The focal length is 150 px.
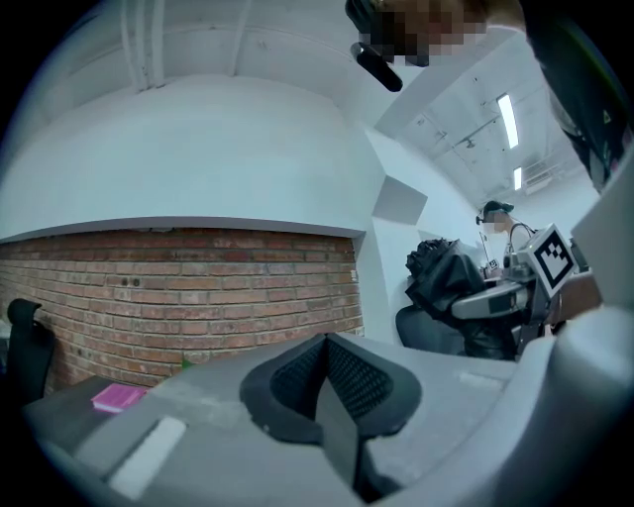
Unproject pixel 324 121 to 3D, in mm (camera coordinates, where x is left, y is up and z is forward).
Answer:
(-38, 1027, 918)

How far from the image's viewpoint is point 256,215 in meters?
0.521

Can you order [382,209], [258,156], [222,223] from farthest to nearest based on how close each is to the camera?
[382,209] > [258,156] > [222,223]

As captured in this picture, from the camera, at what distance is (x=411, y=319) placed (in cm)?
54.9

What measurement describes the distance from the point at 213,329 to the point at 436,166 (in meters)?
3.335

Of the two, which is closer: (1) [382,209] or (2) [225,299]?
(2) [225,299]

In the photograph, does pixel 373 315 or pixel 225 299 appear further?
pixel 373 315

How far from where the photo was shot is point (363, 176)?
73.6 centimetres

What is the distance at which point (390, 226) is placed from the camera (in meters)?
0.743

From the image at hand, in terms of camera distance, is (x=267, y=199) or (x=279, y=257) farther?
(x=279, y=257)

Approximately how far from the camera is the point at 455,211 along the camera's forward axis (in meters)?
1.579

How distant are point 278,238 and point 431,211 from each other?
4.354ft

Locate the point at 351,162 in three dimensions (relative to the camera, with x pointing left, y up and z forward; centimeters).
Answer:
(-19.6, 56.8, 82.5)

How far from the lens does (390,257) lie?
675 millimetres

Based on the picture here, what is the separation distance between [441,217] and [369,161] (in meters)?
1.097

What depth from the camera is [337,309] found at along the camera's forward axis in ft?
2.298

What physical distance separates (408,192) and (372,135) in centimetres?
40.3

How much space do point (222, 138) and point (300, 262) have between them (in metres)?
0.740

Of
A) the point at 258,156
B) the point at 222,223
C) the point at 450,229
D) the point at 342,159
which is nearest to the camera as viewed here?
the point at 222,223

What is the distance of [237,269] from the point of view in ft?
1.860

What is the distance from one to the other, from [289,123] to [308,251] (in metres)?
0.832

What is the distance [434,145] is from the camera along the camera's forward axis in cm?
170.7

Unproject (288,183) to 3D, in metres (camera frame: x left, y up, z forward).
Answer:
(0.136, 0.317, 0.620)
